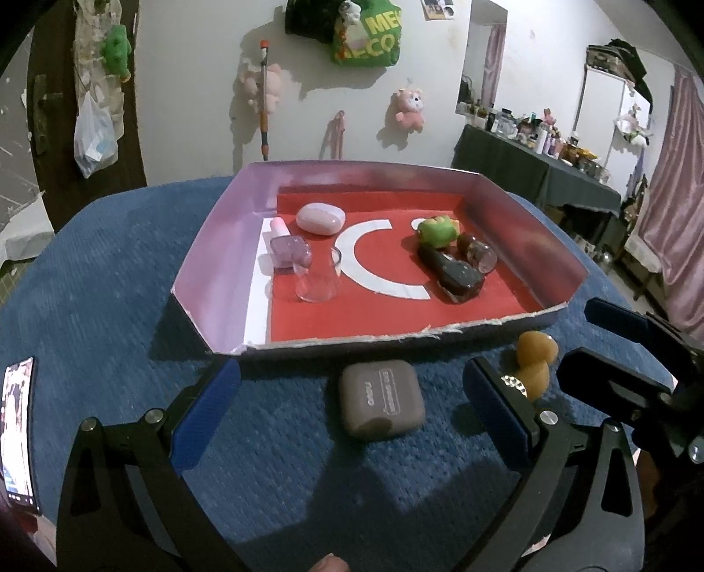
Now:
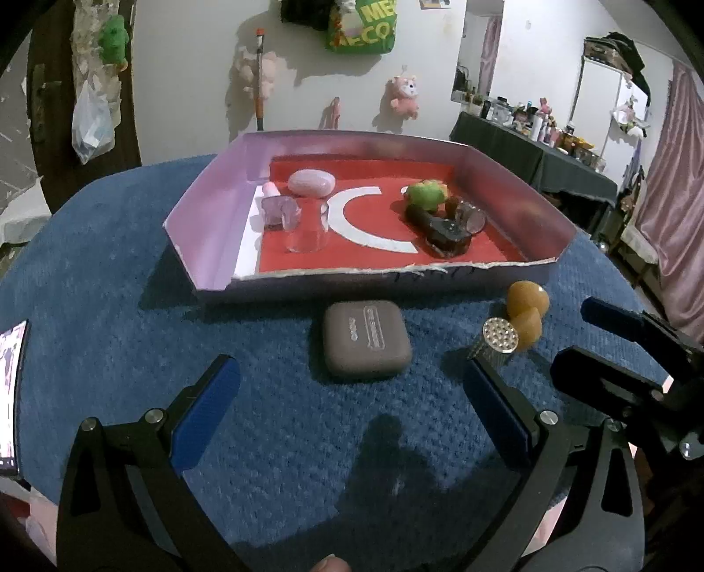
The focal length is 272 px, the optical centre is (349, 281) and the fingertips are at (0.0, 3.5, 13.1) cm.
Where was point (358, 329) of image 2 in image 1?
[374, 393]
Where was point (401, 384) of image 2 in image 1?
[414, 440]
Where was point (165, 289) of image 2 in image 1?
[174, 338]
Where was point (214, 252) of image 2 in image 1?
[223, 299]
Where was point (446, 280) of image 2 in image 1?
[459, 336]
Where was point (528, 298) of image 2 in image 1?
[538, 349]
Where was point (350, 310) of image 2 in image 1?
[366, 373]
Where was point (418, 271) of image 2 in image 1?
[434, 334]
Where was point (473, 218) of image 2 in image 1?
[485, 258]
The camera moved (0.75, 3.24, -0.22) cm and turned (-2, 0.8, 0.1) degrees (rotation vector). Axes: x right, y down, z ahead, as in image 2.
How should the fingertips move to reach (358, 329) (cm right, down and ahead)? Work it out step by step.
Same point in image 1: (374, 393)
Lens distortion: too large to triangulate
Estimated depth ≈ 15.3 cm
Right of the camera = (x − centre x) × depth / focal length = (358 − 349) × 15.3 / 272 = 0.5 cm
Down from the camera = (y − centre y) × depth / focal length = (329 − 281) × 15.3 / 272 = 2.7 cm
Offset = (right, down, depth) − fingertips = (0.5, 2.7, 15.3) − (0.0, 3.5, 13.1) = (0.5, -0.8, 2.2) cm
Would closing now pinch that exact spot? no
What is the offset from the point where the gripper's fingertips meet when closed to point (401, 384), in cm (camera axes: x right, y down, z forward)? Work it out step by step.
Same point in image 1: (414, 440)
Lens distortion: too large to triangulate
Estimated depth ≈ 14.7 cm
Right of the camera ≈ 3.0 cm
Down from the camera ≈ 5.9 cm
Offset = (right, down, depth) − fingertips = (3.0, 5.9, 14.7) − (0.0, 3.5, 13.1) = (3.0, 2.4, 1.6) cm
Would closing now pinch that exact spot? no
